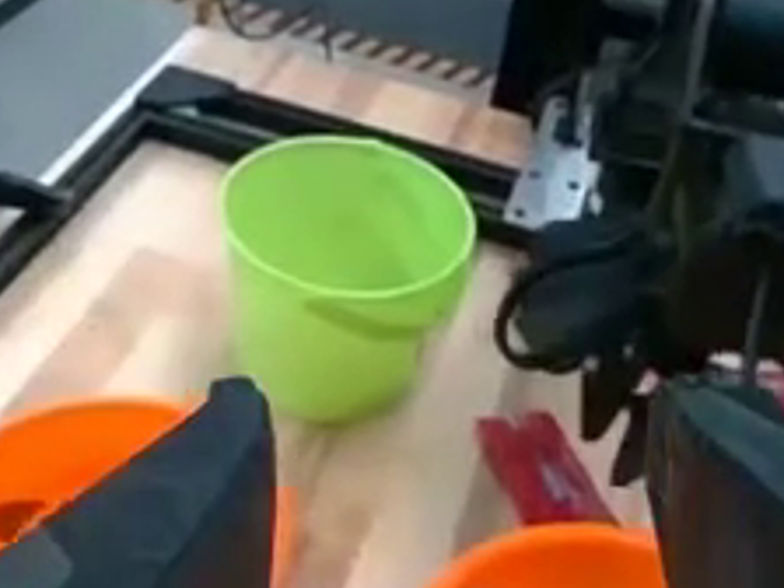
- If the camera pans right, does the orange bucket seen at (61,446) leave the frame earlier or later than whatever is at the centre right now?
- Earlier
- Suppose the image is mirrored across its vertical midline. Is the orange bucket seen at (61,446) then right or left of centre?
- Right
